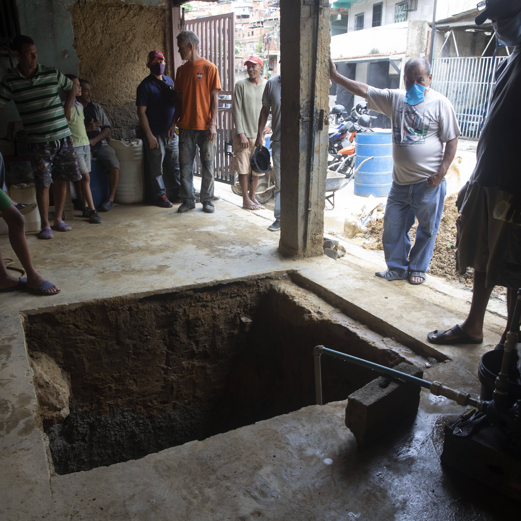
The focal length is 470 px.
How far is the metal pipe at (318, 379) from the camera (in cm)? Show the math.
Opposite edges: (318, 345), (317, 404)
Physical span ≈ 31.6 cm
Apparent span = √((318 - 317)² + (404 - 345)²) = 59 px
Depth = focal length · physical span / apparent span = 470 · 31.6 / 59 = 251.7 cm
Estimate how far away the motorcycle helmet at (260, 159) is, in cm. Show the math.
Opposite edges: (260, 145), (260, 174)
Physical span ≈ 33.0 cm
Apparent span = 174 - 145 = 29 px
Depth = focal length · physical span / apparent span = 470 · 33.0 / 29 = 534.8 cm
